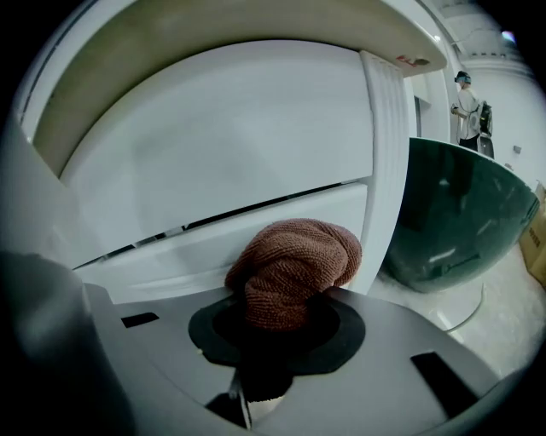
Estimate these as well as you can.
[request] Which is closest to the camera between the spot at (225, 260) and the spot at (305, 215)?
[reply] the spot at (305, 215)
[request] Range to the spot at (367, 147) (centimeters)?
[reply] 7.3cm
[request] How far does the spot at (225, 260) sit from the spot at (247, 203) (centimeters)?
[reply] 5.6cm
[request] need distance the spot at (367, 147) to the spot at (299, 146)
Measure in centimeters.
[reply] 5.2cm
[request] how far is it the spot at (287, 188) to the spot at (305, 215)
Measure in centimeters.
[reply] 2.2cm
